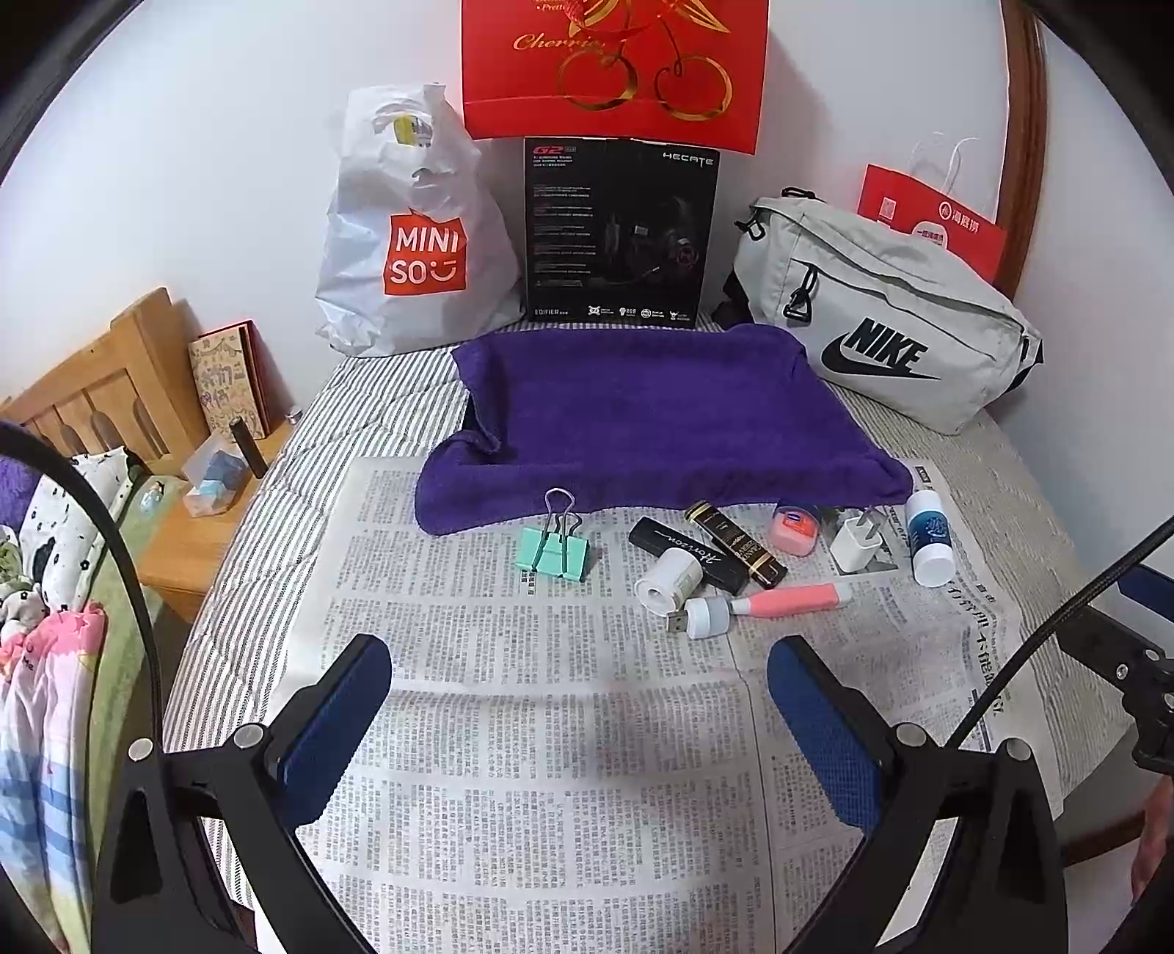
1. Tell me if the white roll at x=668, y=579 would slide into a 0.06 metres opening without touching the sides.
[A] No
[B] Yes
[B]
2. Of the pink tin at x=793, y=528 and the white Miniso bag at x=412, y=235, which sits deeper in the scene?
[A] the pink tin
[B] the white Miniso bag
[B]
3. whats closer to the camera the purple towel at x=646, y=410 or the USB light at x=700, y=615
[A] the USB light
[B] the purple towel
[A]
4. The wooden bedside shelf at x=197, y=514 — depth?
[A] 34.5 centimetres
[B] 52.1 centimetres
[B]
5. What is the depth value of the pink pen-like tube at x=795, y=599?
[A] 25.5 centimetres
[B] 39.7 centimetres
[A]
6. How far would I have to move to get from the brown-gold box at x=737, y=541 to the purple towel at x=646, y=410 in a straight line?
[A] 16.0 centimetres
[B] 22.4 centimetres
[A]
